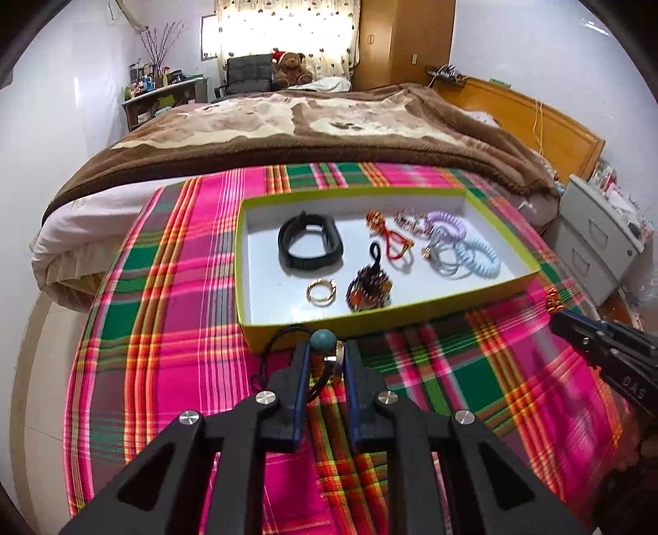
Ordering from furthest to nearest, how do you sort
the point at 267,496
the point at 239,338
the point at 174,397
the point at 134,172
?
the point at 134,172, the point at 239,338, the point at 174,397, the point at 267,496

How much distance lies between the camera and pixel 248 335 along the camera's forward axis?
0.143m

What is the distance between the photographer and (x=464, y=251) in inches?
9.13

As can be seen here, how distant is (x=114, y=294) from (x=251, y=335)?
0.160 meters

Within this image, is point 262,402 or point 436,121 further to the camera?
point 436,121

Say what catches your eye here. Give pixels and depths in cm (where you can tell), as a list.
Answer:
- yellow-green tray (411,317): 17.2 cm
- black cord necklace (280,350)
- plaid cloth (165,329): 16.5 cm
- teal bead (322,340): 12.1 cm

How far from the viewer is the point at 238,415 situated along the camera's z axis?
0.212 ft

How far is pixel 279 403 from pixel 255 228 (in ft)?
0.675

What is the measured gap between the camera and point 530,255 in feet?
0.656

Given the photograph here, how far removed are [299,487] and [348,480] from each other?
1.08 inches

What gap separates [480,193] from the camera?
349mm

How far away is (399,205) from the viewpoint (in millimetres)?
276

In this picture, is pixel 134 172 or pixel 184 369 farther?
pixel 134 172

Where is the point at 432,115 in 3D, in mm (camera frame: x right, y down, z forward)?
(605, -944, 1102)

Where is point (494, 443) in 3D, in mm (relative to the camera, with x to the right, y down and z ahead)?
(46, 43, 46)

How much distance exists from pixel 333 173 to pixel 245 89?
2.181 m

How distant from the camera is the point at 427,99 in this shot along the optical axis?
117.6cm

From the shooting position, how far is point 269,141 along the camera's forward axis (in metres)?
0.458
